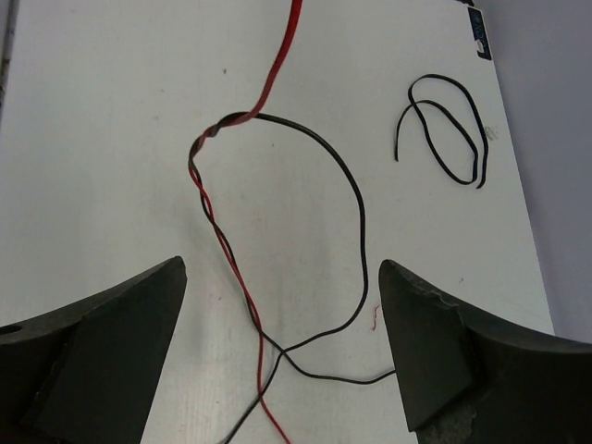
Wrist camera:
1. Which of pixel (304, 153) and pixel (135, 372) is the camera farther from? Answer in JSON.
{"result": "pixel (304, 153)"}
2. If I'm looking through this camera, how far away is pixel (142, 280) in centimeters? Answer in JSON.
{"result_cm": 11.3}
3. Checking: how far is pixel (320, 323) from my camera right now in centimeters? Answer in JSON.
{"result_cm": 40.0}
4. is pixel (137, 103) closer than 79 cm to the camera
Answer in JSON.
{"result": true}
